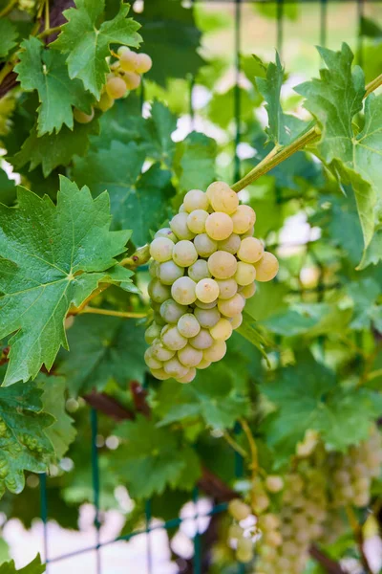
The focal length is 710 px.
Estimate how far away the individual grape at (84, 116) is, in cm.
73.9
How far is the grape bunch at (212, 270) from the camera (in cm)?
58.1
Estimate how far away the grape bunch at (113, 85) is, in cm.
73.1
